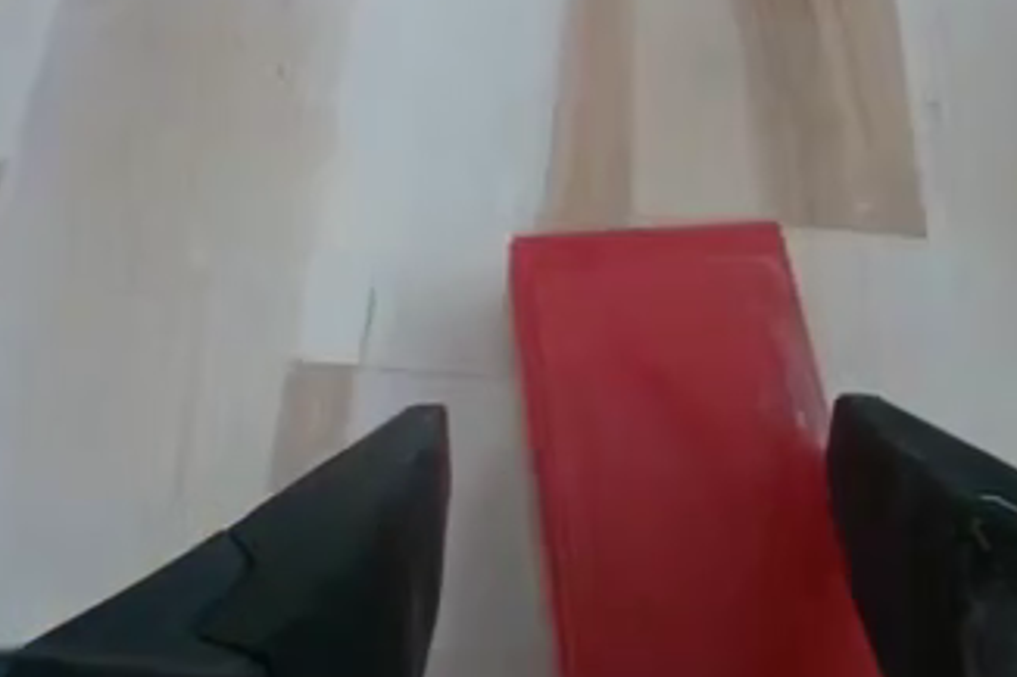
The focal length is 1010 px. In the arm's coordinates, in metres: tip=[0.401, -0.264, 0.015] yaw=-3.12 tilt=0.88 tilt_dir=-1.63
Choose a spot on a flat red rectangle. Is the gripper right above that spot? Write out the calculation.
Flat red rectangle: at (694, 494)
Where the gripper would land: (646, 458)
Error right in the image ≈ 0.005 m
Error up in the image ≈ -0.004 m
Image right, in the arm's axes = (cos(yaw), sin(yaw)) = (cos(-3.12), sin(-3.12)) = (-1.000, -0.022)
Image up, in the arm's axes = (-sin(yaw), cos(yaw)) = (0.022, -1.000)
Move = error right × image right + error up × image up = 0.005 × (-1.000, -0.022) + (-0.004) × (0.022, -1.000) = (-0.005, 0.004) m
Goal = tip + move = (0.401, -0.264) + (-0.005, 0.004) = (0.396, -0.260) m
Length of the move = √((-0.005)² + 0.004²) = 0.006 m
Lined up (within 0.02 m)? 0.006 < 0.02, so yes
